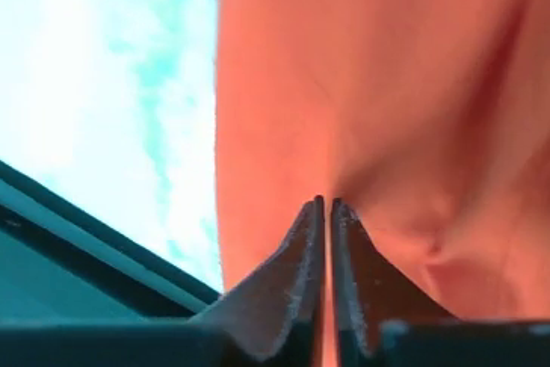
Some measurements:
(1) Give the lateral move that would center the gripper on the orange cloth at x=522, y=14. In cm, please. Positive means right.
Solution: 4.4
(2) if the hand moves 1 cm straight ahead, does it still fall short of the orange cloth
Yes or no?
Solution: Yes
